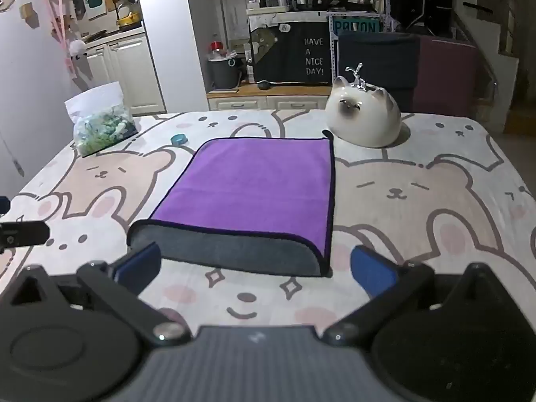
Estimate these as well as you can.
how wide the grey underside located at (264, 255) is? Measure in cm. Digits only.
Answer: 5
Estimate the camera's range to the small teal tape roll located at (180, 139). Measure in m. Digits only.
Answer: 0.69
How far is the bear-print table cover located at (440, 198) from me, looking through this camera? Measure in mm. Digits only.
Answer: 433
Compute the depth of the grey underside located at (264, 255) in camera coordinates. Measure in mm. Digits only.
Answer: 372
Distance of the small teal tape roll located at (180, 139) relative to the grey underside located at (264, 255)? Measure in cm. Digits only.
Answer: 42
